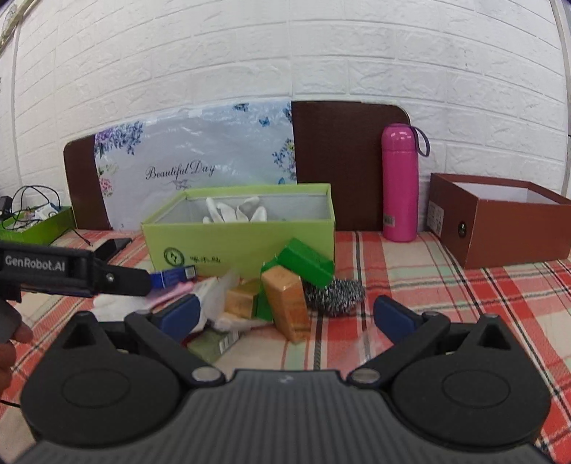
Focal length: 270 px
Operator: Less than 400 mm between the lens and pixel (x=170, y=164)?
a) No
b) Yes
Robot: a
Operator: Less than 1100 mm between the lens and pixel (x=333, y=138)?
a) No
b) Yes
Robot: b
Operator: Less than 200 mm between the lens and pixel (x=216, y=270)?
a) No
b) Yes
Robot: a
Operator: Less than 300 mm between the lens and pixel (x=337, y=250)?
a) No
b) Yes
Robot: a
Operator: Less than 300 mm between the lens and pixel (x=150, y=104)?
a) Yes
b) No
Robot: b
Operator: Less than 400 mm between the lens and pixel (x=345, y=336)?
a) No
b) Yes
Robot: b
